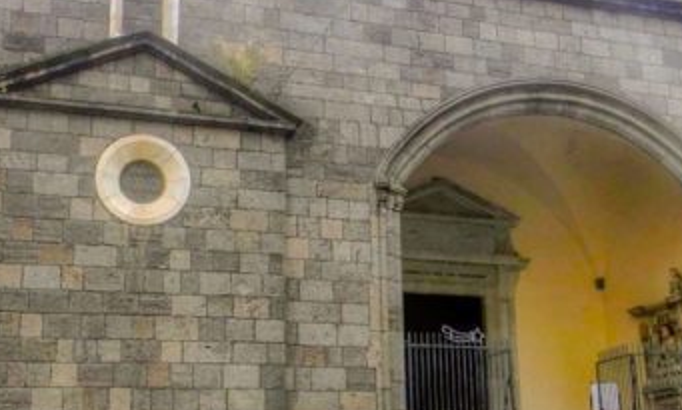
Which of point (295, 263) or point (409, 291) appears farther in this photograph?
point (409, 291)

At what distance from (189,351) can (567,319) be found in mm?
6642

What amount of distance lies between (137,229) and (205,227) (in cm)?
58

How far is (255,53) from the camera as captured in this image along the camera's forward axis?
424 inches

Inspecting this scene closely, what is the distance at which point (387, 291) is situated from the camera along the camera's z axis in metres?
10.6

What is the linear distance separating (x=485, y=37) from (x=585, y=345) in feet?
16.3

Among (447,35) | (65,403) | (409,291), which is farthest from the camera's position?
(409,291)

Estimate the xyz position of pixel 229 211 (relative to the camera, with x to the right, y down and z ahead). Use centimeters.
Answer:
(-96, 5, 1011)

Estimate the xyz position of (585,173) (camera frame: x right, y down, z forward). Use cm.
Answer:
(307, -40, 1462)

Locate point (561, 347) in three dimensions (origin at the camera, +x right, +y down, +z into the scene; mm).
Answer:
(2757, 1777, 14670)

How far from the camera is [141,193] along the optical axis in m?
9.96

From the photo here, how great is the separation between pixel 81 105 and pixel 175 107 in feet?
2.64

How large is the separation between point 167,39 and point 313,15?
149 centimetres

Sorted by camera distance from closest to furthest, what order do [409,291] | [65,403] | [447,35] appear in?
[65,403] → [447,35] → [409,291]

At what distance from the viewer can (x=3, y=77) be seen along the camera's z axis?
381 inches

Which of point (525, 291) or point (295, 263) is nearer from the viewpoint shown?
point (295, 263)

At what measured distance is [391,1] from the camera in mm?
11478

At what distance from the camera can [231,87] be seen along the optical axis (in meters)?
10.3

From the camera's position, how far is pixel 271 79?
10769 mm

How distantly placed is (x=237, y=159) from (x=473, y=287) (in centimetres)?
480

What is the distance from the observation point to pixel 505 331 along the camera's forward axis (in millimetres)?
14035

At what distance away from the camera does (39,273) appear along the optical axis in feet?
30.9

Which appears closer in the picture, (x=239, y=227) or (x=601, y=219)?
(x=239, y=227)
